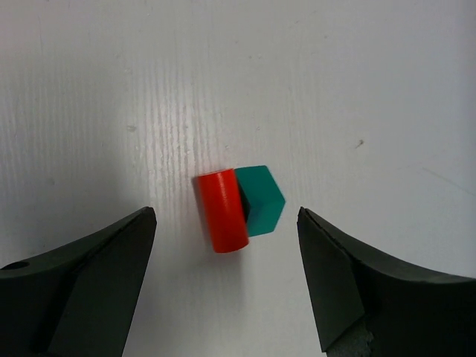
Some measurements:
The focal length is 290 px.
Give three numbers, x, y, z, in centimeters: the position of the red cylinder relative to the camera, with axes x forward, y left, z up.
17.6, 1.0, -1.7
